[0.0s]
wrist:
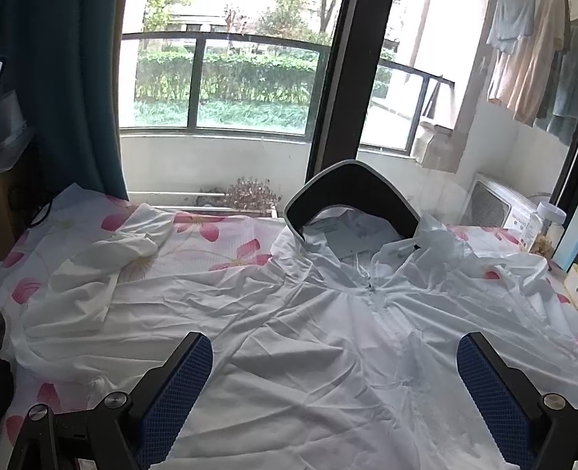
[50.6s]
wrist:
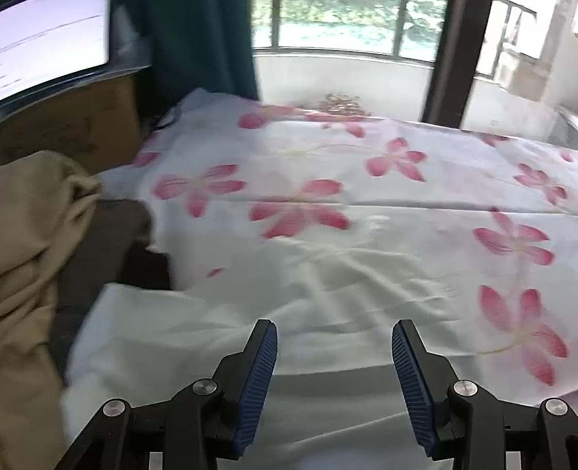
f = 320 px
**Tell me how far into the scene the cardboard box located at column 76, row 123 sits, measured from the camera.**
The cardboard box located at column 76, row 123 sits about 11.9 inches away.

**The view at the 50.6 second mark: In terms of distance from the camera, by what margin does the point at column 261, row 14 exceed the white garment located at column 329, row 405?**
The point at column 261, row 14 is farther by 54.2 inches.

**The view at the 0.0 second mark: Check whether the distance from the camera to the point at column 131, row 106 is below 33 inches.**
No.

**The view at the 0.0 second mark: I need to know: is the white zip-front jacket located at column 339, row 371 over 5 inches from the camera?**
Yes.

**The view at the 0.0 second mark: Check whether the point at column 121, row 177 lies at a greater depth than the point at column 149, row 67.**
No.

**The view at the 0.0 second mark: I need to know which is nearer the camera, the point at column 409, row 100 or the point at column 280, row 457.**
The point at column 280, row 457 is nearer the lens.

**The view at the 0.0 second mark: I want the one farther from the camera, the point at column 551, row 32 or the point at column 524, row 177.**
The point at column 524, row 177 sits farther back.

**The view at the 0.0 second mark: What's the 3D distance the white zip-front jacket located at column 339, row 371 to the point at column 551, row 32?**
60.9 inches or so.

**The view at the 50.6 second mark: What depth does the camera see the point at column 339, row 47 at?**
That's 65.3 inches.

